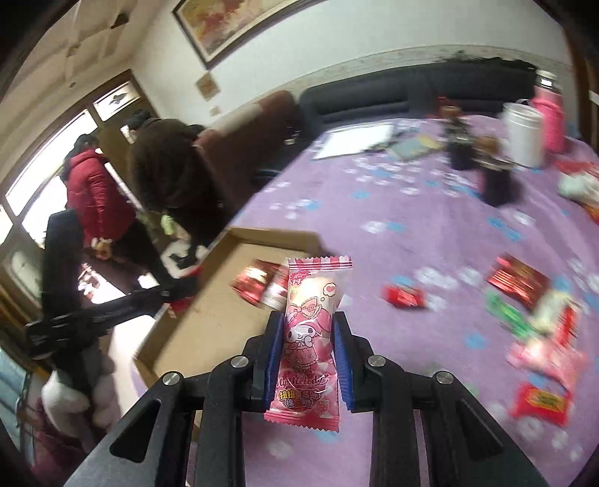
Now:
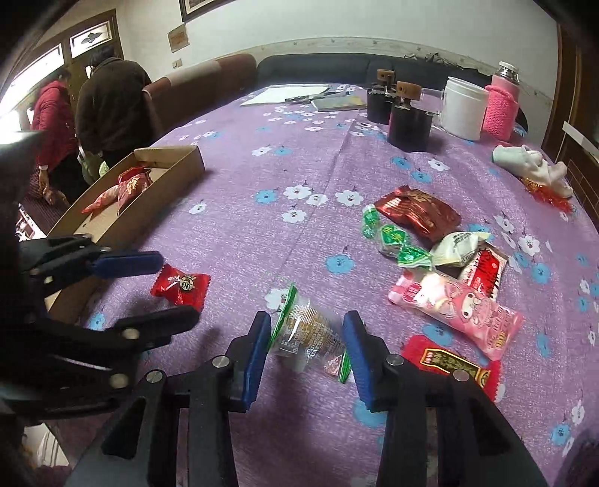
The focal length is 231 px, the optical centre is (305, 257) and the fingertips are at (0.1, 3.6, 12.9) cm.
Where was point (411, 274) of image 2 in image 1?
[523, 343]
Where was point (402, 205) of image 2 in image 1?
[511, 280]
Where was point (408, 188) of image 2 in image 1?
[509, 256]
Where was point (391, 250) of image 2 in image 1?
[510, 325]
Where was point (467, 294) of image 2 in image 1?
[555, 350]
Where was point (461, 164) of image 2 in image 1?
[539, 209]
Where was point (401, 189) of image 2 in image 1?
[505, 259]
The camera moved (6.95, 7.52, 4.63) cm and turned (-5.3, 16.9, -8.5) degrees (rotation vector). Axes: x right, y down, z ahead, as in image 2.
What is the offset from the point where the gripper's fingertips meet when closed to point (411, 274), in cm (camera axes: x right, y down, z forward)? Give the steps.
Same point in image 1: (523, 343)
Lens distortion: too large to triangulate
Depth by eye ≈ 13.8 cm
Right of the camera ≈ 6.8 cm
Down from the camera ≈ 1.0 cm
From the fingertips = (right, down, depth) - fingertips = (6.8, 1.0, 13.8) - (0.1, 3.6, 12.9) = (6.7, -2.6, 0.9) cm
Between the fingers? no
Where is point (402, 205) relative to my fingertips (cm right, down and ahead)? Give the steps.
Same point in image 1: (511, 280)
Lens distortion: too large to triangulate
Depth by eye ≈ 17.6 cm
Right of the camera ≈ 8.0 cm
Down from the camera ≈ -4.3 cm
From the fingertips = (right, down, depth) - fingertips = (8.0, -4.3, 17.6) - (0.1, 3.6, 12.9) = (7.9, -7.9, 4.7) cm
Between the fingers? no
